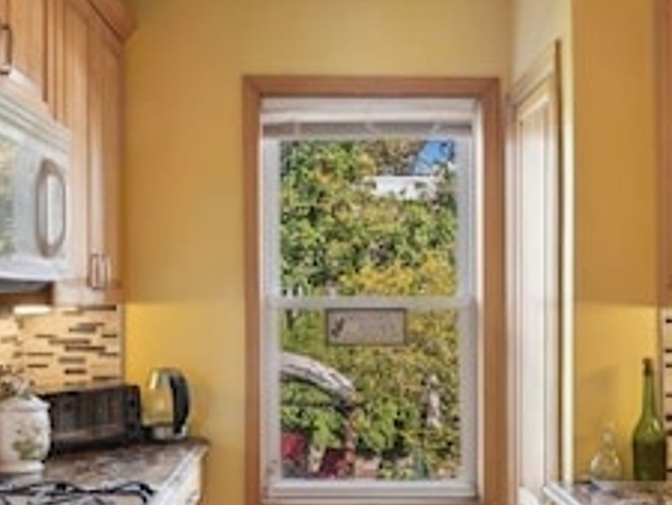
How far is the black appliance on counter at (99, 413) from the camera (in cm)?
292.8
